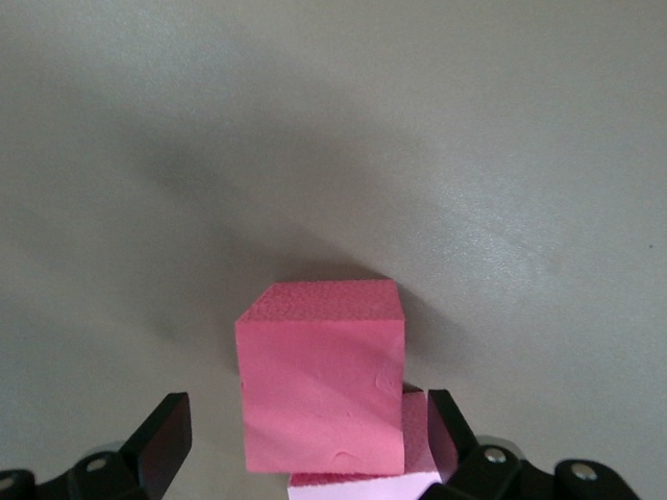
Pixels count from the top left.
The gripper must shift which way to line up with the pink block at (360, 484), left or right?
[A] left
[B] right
B
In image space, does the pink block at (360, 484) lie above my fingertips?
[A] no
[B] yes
A
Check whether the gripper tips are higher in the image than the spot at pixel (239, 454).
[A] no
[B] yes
B
